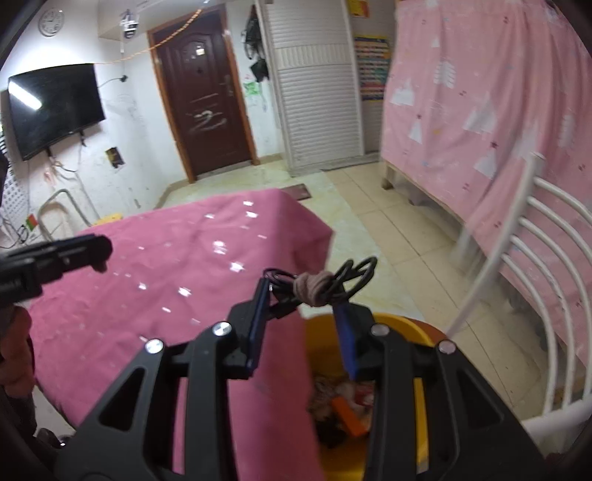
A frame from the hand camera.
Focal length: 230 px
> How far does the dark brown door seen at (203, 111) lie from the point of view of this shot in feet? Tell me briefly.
Roughly 7.0 feet from the viewpoint.
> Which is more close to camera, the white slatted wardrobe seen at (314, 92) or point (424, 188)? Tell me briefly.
Looks like point (424, 188).
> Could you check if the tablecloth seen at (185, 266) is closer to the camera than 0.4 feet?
No
